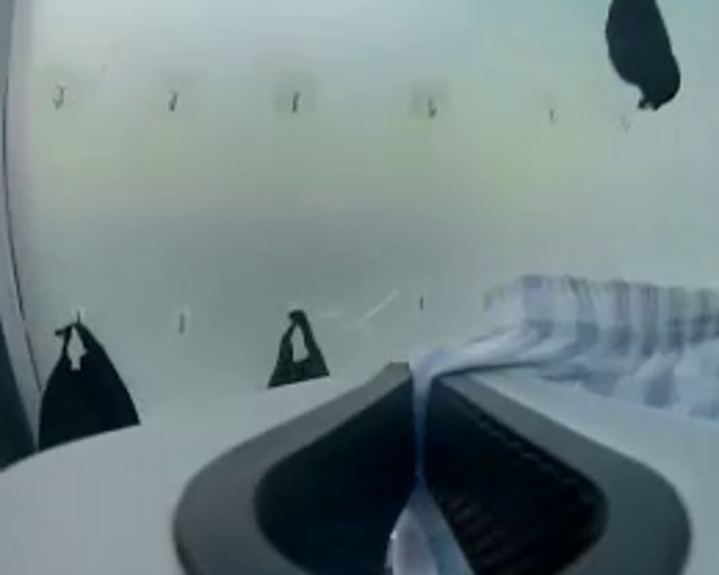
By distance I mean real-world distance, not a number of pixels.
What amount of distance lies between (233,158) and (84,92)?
0.21 m

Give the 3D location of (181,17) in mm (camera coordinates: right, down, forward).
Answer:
(-238, -321, 438)

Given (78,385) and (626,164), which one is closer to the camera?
(78,385)

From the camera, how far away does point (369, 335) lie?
0.67 metres

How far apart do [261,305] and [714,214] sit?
3.367 feet

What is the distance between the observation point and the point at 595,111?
61.2cm

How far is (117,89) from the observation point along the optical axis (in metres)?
0.46

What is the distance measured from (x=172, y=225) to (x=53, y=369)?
0.27 metres

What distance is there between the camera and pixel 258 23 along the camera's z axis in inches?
18.08

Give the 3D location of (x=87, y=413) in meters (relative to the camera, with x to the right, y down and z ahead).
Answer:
(-0.382, 0.194, 0.570)

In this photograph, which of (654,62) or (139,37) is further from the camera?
(654,62)

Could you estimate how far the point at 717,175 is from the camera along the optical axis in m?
0.76

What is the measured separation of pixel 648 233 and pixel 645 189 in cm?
10.1

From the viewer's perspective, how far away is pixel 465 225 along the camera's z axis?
25.01 inches

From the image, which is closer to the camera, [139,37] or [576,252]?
[139,37]

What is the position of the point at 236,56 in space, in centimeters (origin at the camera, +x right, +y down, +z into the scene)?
(-16.6, -28.3, 47.1)

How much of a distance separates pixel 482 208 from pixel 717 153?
0.67 metres

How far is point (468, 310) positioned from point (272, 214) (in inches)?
14.11

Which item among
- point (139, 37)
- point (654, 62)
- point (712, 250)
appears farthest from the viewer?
point (712, 250)

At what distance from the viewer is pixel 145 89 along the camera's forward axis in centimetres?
46.5

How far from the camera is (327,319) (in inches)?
25.28

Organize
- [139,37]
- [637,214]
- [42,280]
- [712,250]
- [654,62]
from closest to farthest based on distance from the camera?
[139,37]
[42,280]
[654,62]
[637,214]
[712,250]

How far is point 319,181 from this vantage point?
559 millimetres
